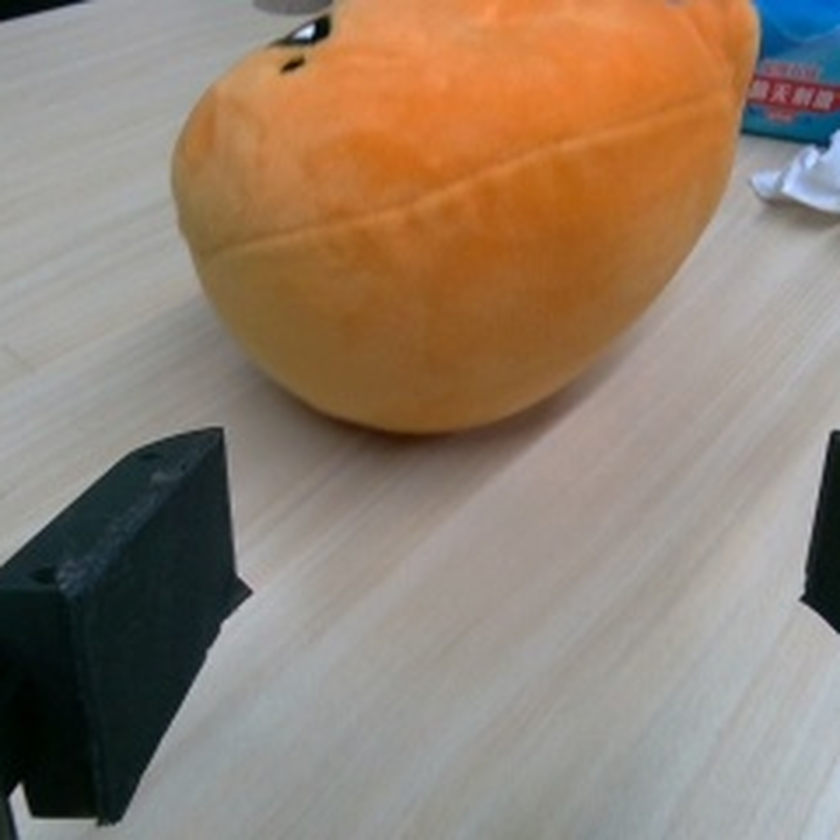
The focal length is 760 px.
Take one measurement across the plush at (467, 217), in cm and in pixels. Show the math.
Physical size ≈ 12.6 cm
Edges: (180, 217), (708, 217)
Apparent size = 708 - 180 = 528 px
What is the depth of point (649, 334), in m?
0.260
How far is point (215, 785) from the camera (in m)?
0.154
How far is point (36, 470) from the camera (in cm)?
20.8
